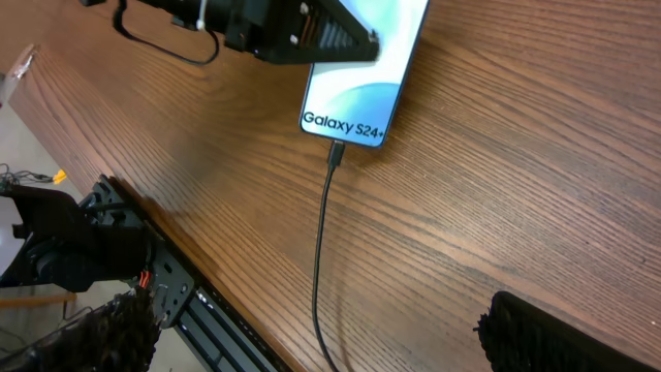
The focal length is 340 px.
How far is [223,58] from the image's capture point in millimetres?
463

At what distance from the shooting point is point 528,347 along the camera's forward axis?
7.8 centimetres

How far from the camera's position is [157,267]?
397 mm

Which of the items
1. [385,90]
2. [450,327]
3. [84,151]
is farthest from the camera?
[84,151]

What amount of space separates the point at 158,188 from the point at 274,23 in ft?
1.07

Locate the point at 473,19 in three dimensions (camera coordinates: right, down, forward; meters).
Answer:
(0.147, -0.167, 0.336)

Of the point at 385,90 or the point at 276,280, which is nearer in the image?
the point at 385,90

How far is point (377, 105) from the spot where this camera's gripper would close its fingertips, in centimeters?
20.9

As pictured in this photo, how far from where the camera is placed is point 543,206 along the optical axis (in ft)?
0.92

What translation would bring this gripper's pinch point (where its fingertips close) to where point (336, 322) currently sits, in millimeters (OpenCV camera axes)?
(9, 102, 236)

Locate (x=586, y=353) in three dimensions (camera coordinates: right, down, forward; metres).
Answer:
(0.048, 0.032, 0.062)

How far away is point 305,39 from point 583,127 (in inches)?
9.54

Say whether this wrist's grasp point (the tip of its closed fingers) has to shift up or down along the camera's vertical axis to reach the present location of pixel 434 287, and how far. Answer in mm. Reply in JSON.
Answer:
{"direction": "down", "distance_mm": 58}

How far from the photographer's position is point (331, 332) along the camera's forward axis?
331 mm

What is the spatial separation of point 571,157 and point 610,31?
0.12 metres

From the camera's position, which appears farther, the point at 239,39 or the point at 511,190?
the point at 511,190

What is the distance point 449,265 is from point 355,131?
0.15 meters

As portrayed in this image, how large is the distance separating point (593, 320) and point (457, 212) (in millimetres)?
127

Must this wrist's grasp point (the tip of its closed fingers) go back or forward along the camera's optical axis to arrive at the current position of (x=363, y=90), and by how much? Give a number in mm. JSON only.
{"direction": "forward", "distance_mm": 177}

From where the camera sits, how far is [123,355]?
8.0 cm

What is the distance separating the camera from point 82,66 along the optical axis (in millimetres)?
599

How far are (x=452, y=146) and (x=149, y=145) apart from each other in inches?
16.40

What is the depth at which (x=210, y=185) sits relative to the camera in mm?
428

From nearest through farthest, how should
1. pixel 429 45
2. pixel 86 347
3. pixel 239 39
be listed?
pixel 86 347 → pixel 239 39 → pixel 429 45

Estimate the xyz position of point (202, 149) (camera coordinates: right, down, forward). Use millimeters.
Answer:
(-166, -47, 445)

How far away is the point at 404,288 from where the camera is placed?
12.25 inches
